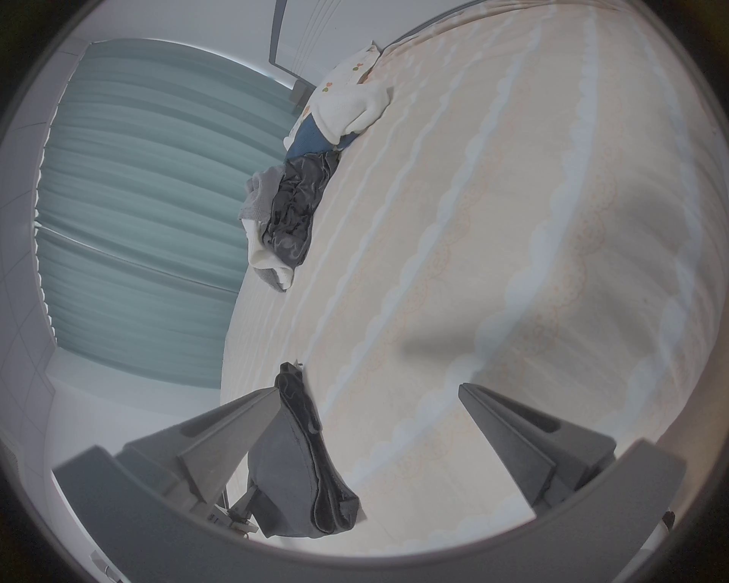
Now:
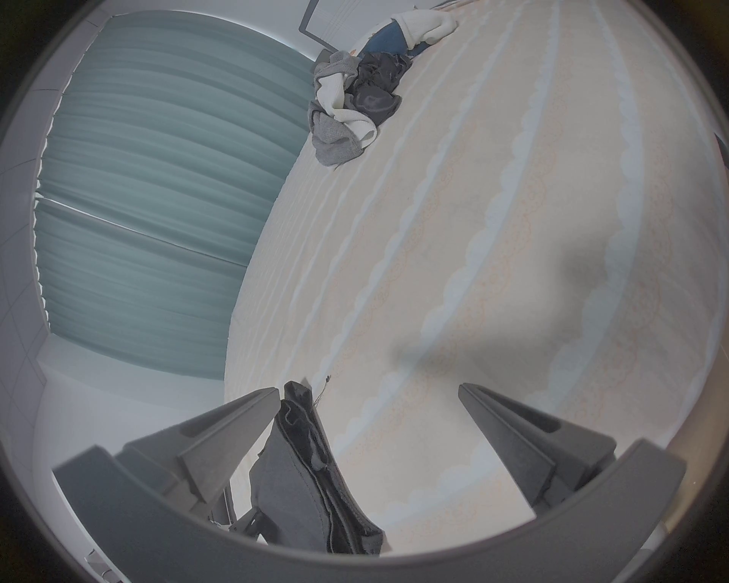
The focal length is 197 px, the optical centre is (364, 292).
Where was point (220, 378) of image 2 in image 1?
[217, 387]
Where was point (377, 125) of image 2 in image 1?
[293, 269]
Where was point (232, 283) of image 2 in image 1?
[224, 305]
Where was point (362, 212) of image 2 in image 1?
[275, 366]
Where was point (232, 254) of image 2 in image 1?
[222, 280]
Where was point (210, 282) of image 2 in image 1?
[204, 305]
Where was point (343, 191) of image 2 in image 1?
[272, 326]
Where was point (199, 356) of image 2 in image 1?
[197, 368]
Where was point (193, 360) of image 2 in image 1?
[191, 371]
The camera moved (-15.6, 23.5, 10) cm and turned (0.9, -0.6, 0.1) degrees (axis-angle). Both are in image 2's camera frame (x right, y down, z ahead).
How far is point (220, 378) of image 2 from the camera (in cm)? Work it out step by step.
In image 1: (217, 387)
Lens distortion: too large to triangulate
Estimated depth ≈ 200.5 cm
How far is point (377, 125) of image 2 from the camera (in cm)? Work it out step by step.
In image 1: (293, 269)
Lens distortion: too large to triangulate
Estimated depth ≈ 26.9 cm
